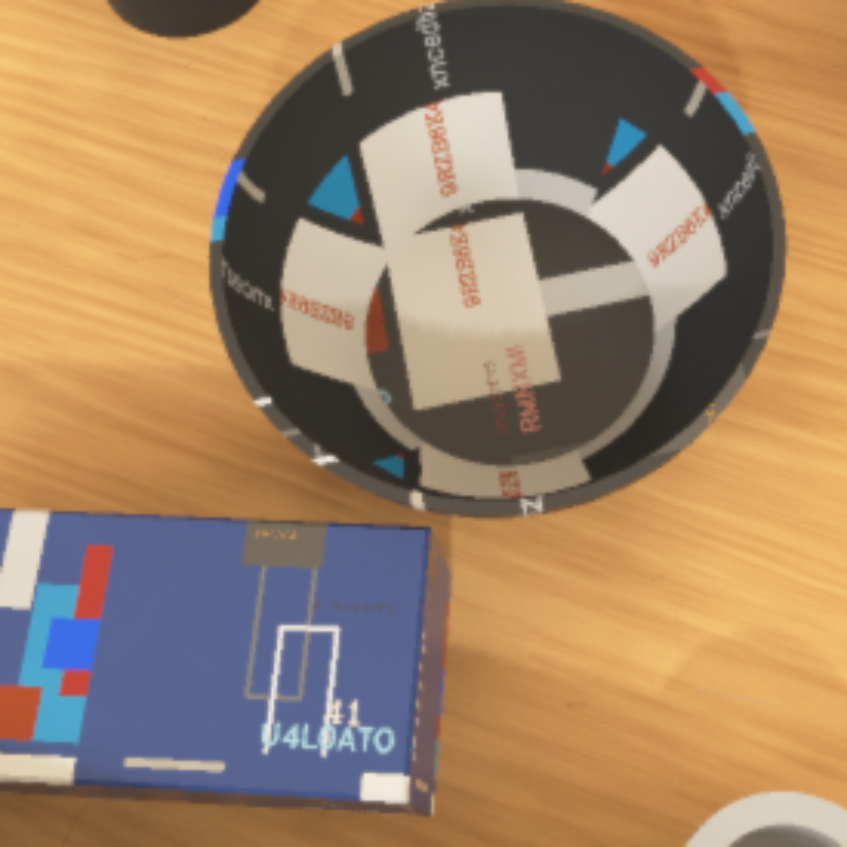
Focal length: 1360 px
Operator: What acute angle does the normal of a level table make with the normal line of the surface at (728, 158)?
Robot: Approx. 75 deg.
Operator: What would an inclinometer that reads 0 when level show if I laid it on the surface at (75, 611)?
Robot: Approx. 0 deg.
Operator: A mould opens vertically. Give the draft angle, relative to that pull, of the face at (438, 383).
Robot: Approx. 90 deg.
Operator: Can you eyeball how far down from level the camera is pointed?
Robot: Approx. 70 deg.
